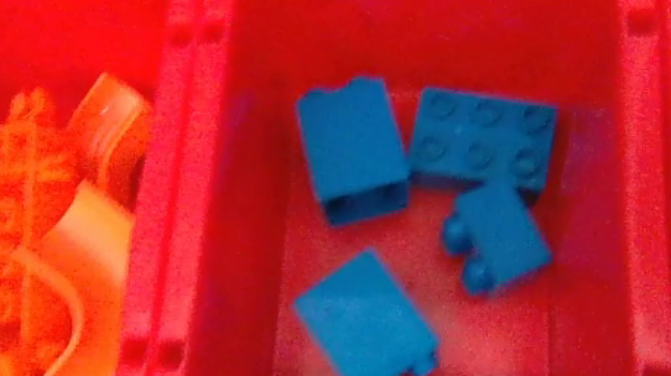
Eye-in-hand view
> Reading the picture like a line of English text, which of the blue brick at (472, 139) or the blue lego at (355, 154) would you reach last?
the blue brick
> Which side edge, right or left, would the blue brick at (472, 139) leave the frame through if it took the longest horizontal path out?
left
